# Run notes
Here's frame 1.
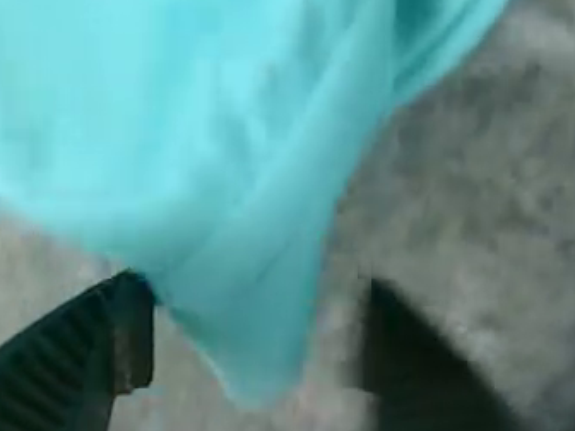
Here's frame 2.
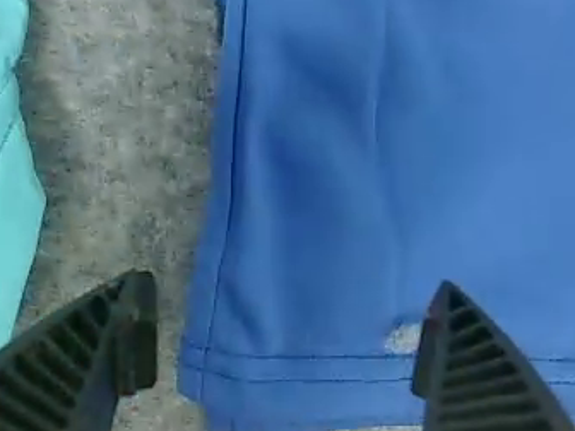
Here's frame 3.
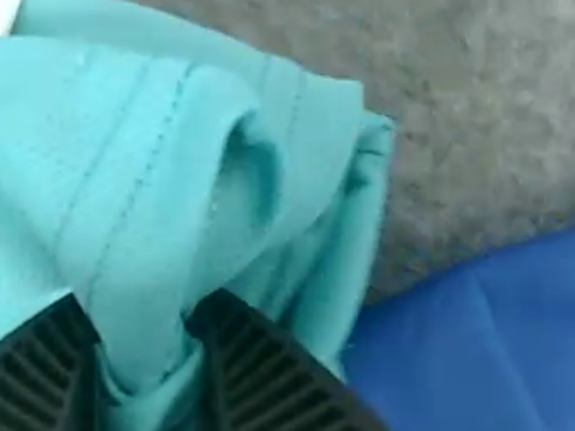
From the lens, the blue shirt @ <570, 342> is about 17.4 cm away.
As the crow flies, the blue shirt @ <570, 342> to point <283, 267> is 7.1 cm.
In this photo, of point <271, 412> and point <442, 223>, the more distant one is point <442, 223>.
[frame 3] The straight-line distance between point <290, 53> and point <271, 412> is 11.7 cm.
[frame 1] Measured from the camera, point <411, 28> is 11.4 cm away.
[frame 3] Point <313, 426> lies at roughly 9.8 cm from the camera.
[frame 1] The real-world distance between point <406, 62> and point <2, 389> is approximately 7.3 cm.
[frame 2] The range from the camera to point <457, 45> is 23.0 cm.
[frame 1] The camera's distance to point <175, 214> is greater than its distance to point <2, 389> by 2.7 cm.
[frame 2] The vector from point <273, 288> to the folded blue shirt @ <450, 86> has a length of 8.0 cm.
